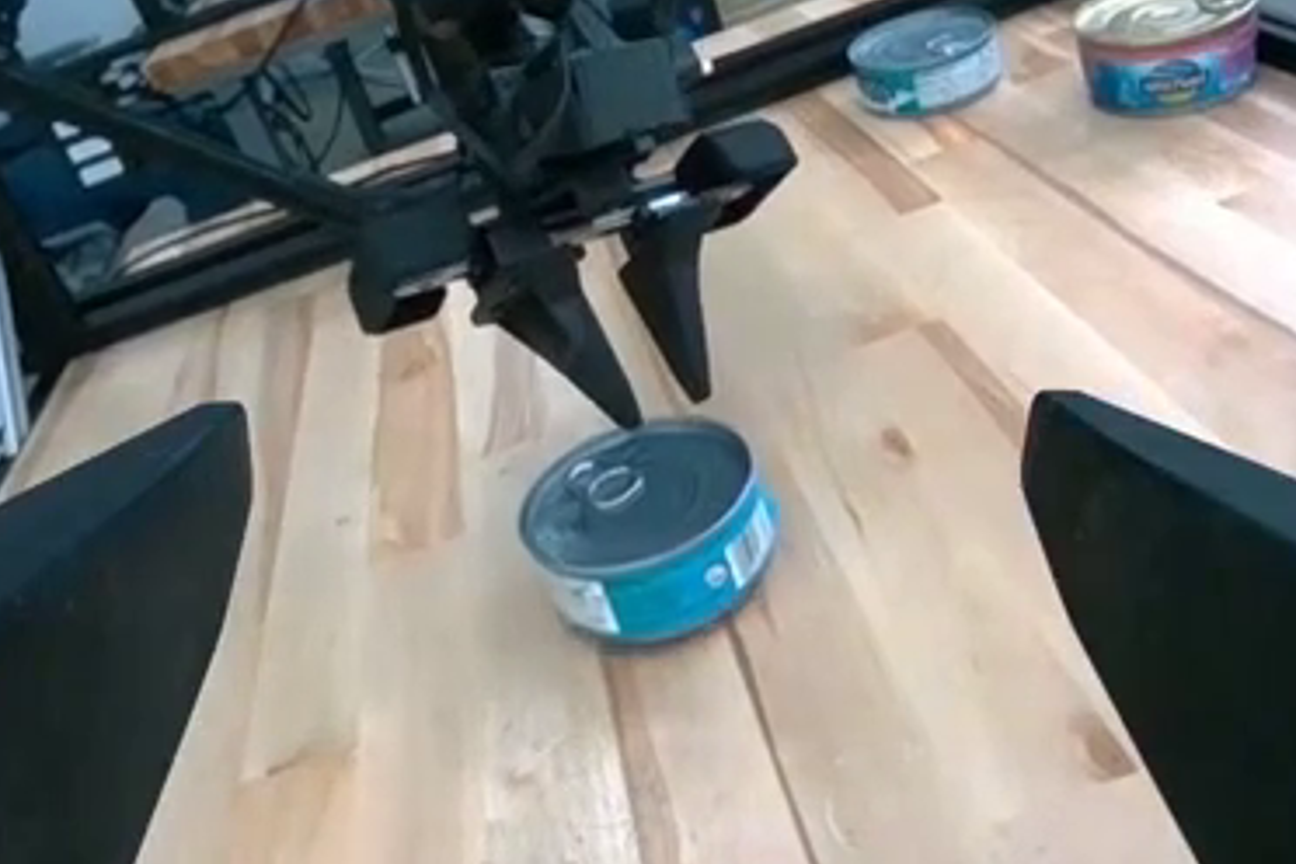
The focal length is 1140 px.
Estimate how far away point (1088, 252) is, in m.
0.494
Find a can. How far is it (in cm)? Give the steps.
Position in the image: (646, 517)
Edge pixels: (549, 583), (757, 478)
Span in the image = sqrt((757 - 549)**2 + (583 - 478)**2) = 233 px
Physical span ~ 7.8 cm
Depth = focal length * physical span / span in the image = 1140 * 7.8 / 233 = 38.2 cm
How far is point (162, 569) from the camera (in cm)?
8.7
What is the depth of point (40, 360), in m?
0.765
